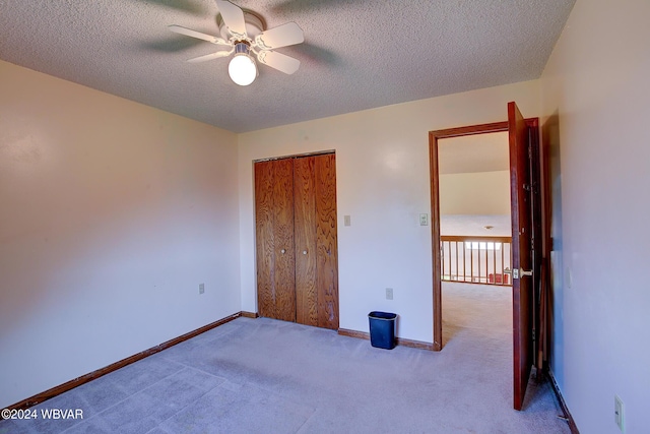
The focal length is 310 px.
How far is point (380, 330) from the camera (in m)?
2.975
